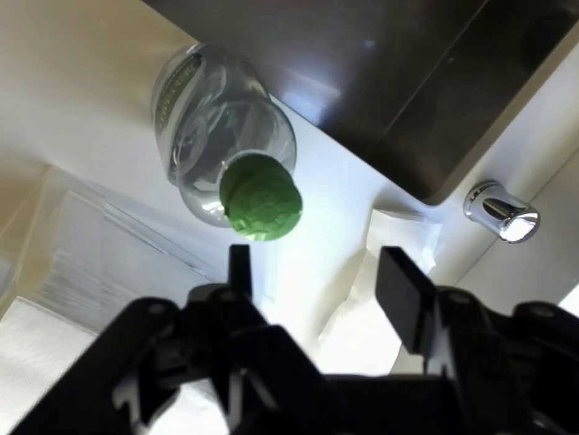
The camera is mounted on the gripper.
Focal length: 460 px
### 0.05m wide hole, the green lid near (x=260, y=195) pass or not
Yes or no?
Yes.

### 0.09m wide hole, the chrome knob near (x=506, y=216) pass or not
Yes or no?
Yes.

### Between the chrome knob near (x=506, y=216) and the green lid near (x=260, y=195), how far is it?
Around 37.2cm.

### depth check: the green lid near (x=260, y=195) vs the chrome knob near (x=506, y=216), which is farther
The chrome knob.

